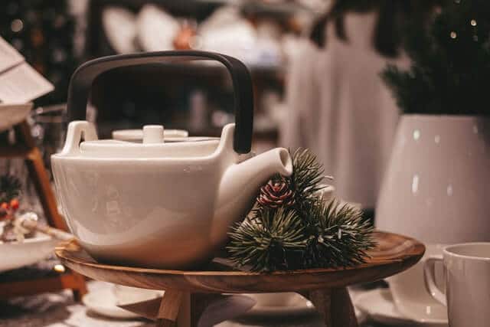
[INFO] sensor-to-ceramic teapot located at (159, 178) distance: 89.5 centimeters
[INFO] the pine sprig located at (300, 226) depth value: 92.1 centimeters
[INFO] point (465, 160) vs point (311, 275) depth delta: 26.7 centimeters
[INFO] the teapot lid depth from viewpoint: 91.2 centimeters
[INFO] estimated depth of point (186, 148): 91.5 centimeters
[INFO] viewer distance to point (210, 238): 92.5 centimeters
